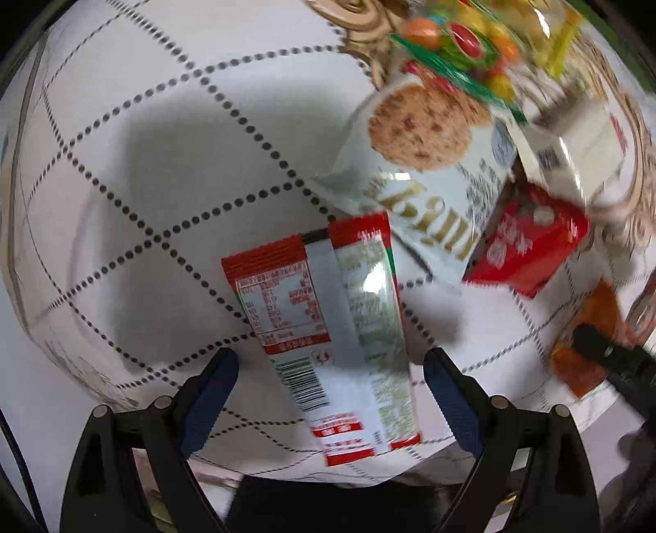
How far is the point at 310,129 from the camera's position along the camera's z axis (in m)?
0.07

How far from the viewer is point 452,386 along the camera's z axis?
0.08 meters

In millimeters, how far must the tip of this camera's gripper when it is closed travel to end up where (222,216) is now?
83

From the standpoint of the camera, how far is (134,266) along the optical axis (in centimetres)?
8.4

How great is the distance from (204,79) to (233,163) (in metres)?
0.04

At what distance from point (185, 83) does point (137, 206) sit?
2.02 inches

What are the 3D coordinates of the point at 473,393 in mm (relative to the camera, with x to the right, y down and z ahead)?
(50, 41, 70)

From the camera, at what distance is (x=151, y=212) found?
0.08m

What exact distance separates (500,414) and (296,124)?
4.54 inches

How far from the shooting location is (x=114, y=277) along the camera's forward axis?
0.277 feet

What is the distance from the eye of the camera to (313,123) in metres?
0.07

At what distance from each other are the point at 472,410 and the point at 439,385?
0.03 metres

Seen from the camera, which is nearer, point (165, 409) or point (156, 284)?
point (165, 409)

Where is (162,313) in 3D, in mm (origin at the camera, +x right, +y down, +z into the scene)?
(-73, 16, 91)

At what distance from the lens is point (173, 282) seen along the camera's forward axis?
3.43 inches

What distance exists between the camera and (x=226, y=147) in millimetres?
72

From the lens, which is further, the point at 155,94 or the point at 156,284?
the point at 156,284

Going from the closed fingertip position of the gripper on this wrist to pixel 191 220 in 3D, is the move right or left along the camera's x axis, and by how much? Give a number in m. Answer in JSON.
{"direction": "left", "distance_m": 0.050}

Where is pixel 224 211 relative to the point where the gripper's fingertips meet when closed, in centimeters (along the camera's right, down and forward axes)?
(-3.6, -5.7, -5.1)

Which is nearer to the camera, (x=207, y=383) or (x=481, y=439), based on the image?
(x=481, y=439)

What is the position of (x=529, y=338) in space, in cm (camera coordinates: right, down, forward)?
(11.9, 3.7, 11.2)

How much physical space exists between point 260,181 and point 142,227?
0.175ft

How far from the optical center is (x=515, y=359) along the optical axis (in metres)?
0.12

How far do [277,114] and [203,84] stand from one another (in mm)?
33
